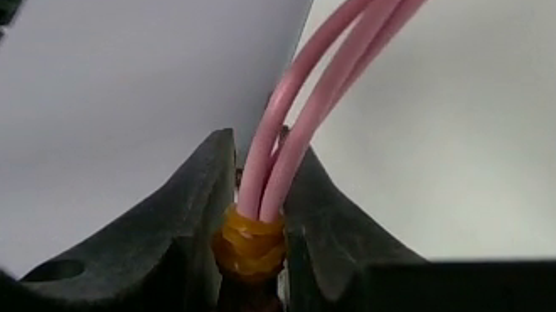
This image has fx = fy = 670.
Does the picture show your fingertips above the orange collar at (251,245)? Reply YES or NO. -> YES.
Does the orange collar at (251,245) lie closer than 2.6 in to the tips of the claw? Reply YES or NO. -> YES.
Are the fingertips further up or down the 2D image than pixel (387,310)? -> Up.
